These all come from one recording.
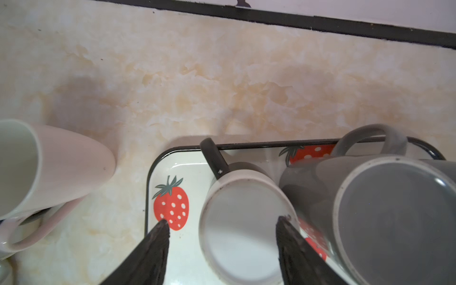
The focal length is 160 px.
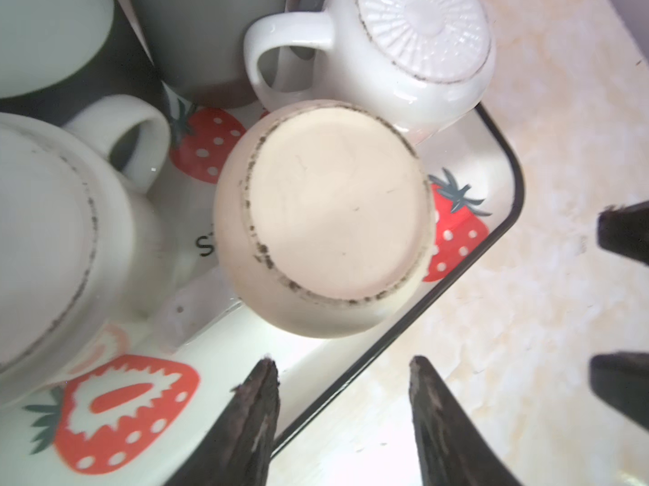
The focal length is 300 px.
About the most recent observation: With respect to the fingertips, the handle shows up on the left side of the frame.
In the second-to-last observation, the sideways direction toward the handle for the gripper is right.
